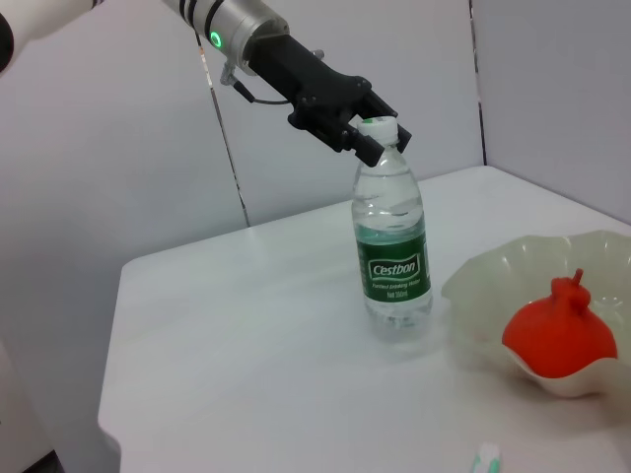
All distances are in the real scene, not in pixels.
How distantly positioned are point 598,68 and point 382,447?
489 millimetres

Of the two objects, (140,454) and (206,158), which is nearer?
(140,454)

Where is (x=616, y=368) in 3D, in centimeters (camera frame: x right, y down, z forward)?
(19.1, 8.5, 39.1)

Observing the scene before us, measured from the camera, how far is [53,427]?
96.6 cm

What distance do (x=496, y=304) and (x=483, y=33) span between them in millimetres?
508

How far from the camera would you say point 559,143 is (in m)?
0.78

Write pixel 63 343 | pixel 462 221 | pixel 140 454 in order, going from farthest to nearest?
1. pixel 63 343
2. pixel 462 221
3. pixel 140 454

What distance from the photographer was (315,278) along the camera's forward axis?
720mm

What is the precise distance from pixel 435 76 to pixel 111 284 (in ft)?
1.93

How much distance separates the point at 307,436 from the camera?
1.526 feet

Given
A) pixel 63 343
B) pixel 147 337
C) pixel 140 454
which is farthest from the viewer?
pixel 63 343

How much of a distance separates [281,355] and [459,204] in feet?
1.29

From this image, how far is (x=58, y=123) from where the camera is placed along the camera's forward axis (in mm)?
820

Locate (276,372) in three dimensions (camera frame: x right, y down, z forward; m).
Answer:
(-0.042, 0.125, 0.553)

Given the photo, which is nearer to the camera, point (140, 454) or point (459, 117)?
point (140, 454)

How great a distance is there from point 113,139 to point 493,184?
0.55 meters

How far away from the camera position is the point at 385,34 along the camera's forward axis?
2.901 feet

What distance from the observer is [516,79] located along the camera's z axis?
2.747 feet

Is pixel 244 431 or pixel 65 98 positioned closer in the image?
pixel 244 431

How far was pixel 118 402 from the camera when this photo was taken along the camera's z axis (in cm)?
56.1

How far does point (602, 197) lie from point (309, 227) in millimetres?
390

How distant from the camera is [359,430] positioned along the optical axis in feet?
1.51

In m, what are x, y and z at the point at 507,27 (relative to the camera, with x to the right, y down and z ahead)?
(0.253, -0.288, 0.823)
